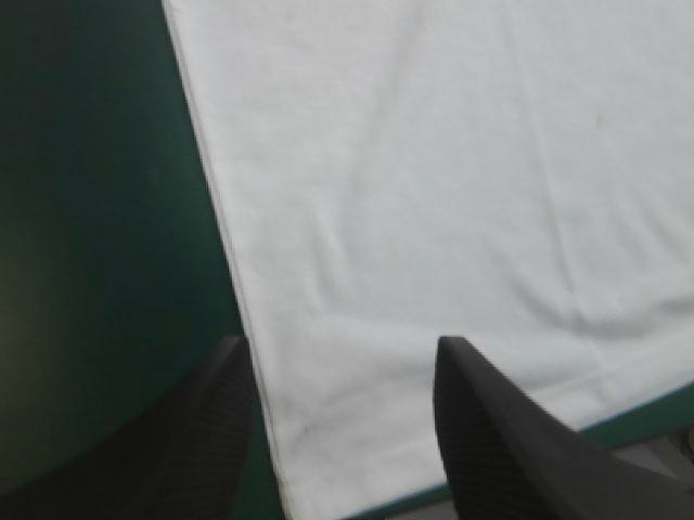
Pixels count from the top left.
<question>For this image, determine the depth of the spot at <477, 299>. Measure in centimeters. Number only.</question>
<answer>25.4</answer>
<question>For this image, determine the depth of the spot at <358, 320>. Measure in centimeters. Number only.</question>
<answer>24.1</answer>
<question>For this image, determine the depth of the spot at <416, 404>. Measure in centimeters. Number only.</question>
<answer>24.6</answer>
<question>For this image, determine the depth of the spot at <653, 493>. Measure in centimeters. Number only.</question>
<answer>6.3</answer>
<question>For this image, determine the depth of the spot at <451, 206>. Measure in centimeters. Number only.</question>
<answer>25.1</answer>
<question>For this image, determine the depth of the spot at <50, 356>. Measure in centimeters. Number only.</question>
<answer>21.8</answer>
